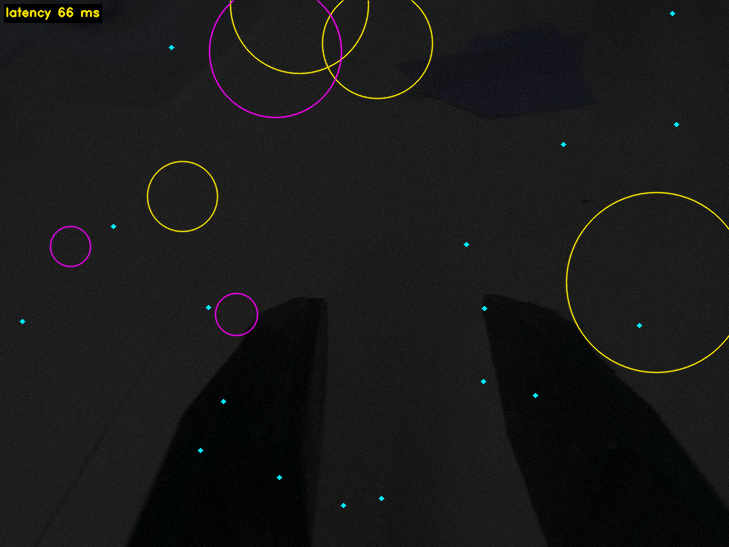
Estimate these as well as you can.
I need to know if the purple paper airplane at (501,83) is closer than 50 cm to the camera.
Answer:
yes
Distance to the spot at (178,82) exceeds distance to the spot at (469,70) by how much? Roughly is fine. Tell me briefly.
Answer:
Depth difference is 8 cm.
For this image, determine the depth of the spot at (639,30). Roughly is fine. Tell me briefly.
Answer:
It's 36 cm away.
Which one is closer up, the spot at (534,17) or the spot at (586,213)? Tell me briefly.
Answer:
It looks like the spot at (586,213) is nearer.
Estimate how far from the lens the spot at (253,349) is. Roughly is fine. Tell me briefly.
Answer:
About 7 cm from the camera.
